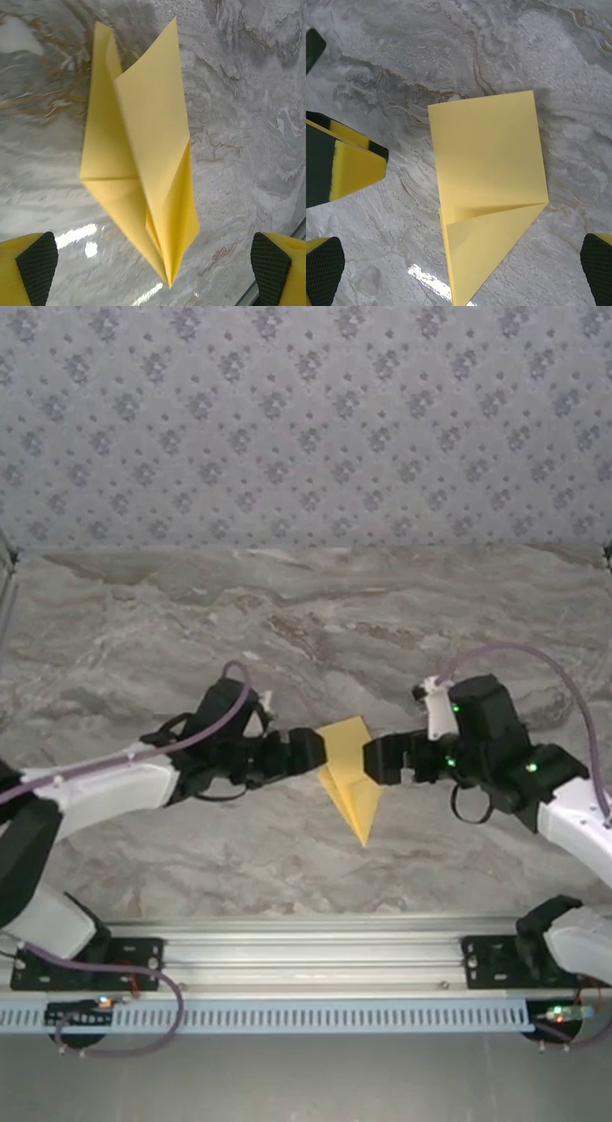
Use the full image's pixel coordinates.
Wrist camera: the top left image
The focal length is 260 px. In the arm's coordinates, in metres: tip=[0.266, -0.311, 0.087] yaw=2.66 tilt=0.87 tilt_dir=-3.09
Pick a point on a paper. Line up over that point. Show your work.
Paper: pixel (147, 144)
Spot straight below the gripper: (61, 209)
Offset right in the image: about 0.031 m
Offset up in the image: about 0.036 m
Image right, in the arm's axes = (cos(yaw), sin(yaw)) = (cos(2.66), sin(2.66)) = (-0.886, 0.463)
Image up, in the arm's axes = (-sin(yaw), cos(yaw)) = (-0.463, -0.886)
Move = offset right * image right + offset up * image up = 0.031 * (-0.886, 0.463) + 0.036 * (-0.463, -0.886) = (-0.044, -0.018) m
Goal = tip + move = (0.266, -0.311) + (-0.044, -0.018) = (0.222, -0.329) m
Length of the move = sqrt((-0.044)^2 + (-0.018)^2) = 0.048 m
Lined up before the move (within 0.02 m)? 0.048 >= 0.02, so no
